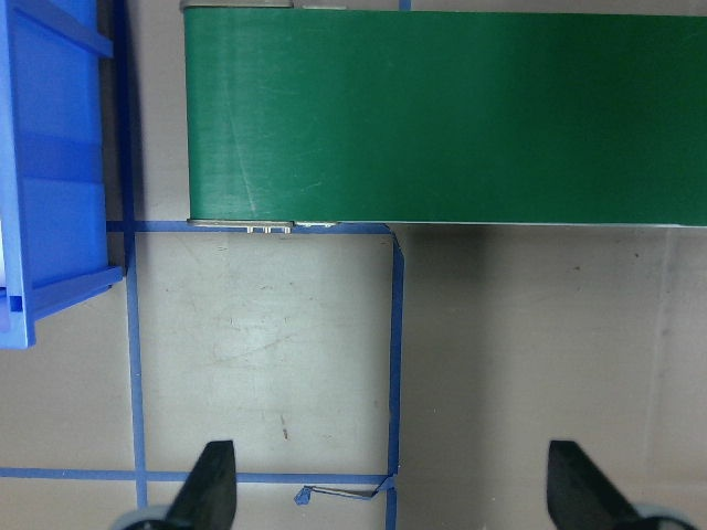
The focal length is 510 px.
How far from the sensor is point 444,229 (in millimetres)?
453

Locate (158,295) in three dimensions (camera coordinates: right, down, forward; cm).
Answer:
(-17.9, 2.6, 46.3)

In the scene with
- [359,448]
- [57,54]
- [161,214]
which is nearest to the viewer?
[57,54]

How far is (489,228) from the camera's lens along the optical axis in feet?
1.486

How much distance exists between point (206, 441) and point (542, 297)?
34.0cm

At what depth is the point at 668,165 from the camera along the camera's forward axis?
0.376 meters

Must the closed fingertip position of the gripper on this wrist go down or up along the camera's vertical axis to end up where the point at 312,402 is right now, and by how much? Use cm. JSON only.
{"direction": "down", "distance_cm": 6.9}

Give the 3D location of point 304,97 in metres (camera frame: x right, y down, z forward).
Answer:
(-0.038, -0.123, 0.372)

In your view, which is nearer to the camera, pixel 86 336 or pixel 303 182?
pixel 303 182

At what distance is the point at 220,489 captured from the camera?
13.0 centimetres

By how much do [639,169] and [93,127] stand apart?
43.1cm

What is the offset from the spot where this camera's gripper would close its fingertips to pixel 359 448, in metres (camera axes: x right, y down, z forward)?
(-0.009, 0.114, 0.324)

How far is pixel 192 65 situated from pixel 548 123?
261mm

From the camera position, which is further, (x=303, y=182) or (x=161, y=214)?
(x=161, y=214)

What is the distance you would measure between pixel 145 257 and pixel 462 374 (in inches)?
12.06

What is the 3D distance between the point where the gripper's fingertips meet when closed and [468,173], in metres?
0.263

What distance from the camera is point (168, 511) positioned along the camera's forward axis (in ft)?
0.368

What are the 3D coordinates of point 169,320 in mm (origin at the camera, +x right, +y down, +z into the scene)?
(-170, 49, 467)

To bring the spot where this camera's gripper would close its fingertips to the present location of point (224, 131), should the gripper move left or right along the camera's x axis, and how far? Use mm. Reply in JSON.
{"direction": "left", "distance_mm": 109}

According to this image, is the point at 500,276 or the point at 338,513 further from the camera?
the point at 338,513

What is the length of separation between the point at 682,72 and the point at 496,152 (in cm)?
14.4

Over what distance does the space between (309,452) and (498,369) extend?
0.634 ft

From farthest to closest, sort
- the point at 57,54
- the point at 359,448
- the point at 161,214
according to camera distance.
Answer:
the point at 359,448, the point at 161,214, the point at 57,54

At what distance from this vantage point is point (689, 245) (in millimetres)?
455

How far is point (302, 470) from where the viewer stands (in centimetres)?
48.7

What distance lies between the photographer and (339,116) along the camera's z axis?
37.4cm

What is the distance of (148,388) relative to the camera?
0.476 meters
